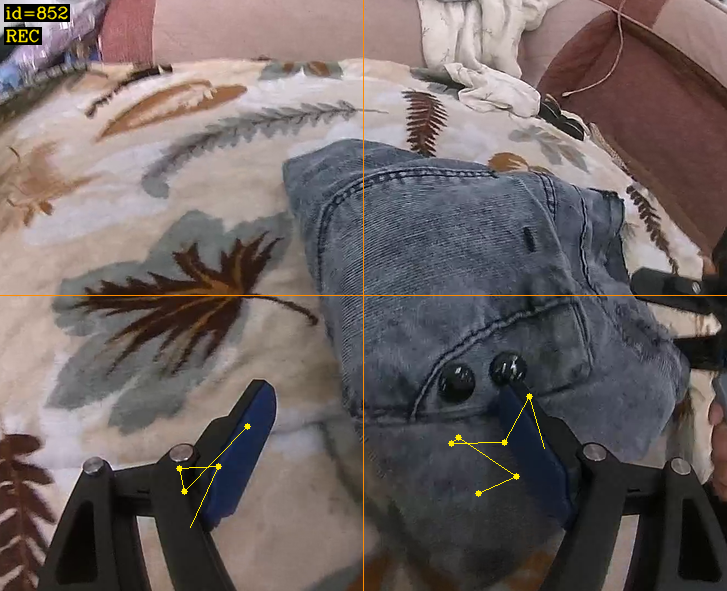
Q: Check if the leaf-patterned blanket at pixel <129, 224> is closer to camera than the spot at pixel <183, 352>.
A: No.
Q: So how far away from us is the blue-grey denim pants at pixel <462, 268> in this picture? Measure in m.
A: The blue-grey denim pants at pixel <462, 268> sits about 0.126m away.
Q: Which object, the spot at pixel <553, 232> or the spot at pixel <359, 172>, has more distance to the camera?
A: The spot at pixel <359, 172>, it's more distant.
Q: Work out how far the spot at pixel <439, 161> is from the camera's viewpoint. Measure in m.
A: It's 0.156m away.
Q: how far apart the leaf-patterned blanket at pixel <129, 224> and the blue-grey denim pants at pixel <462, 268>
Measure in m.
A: roughly 0.198m
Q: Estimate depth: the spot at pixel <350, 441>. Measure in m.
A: Around 0.135m.
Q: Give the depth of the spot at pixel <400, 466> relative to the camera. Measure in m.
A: The spot at pixel <400, 466> sits about 0.105m away.
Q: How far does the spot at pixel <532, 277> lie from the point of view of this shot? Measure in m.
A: About 0.122m from the camera.
